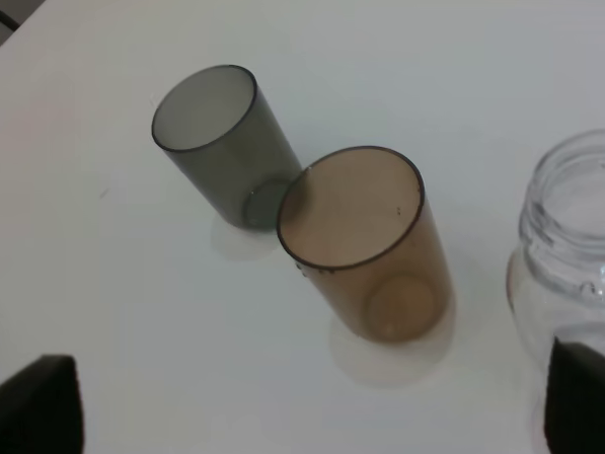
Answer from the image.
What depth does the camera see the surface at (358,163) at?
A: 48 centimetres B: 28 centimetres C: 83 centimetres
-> B: 28 centimetres
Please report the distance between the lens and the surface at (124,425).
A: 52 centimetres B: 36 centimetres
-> B: 36 centimetres
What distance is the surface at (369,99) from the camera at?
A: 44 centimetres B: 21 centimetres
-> A: 44 centimetres
